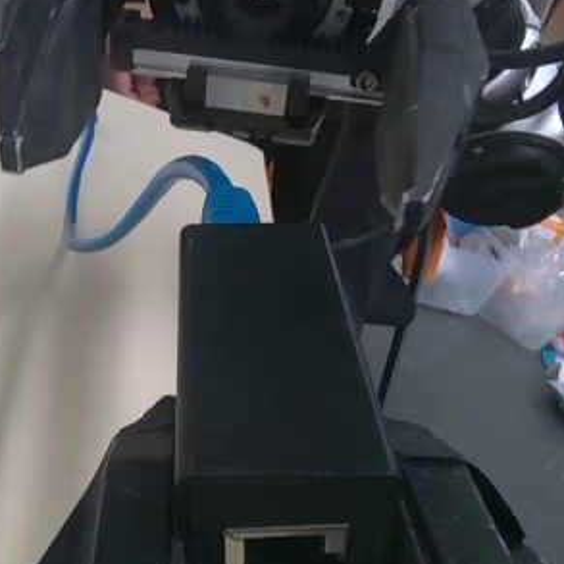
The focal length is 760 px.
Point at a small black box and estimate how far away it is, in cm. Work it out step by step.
Position in the image: (289, 507)
Opposite edges: (180, 508), (399, 492)
Span in the image = √((399 - 180)² + (508 - 492)²) = 220 px
Actual span ≈ 1.9 cm
Depth = focal length · actual span / span in the image = 760 · 1.9 / 220 = 6.6 cm
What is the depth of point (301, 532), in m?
0.068
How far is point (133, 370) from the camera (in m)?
0.307
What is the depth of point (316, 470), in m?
0.067
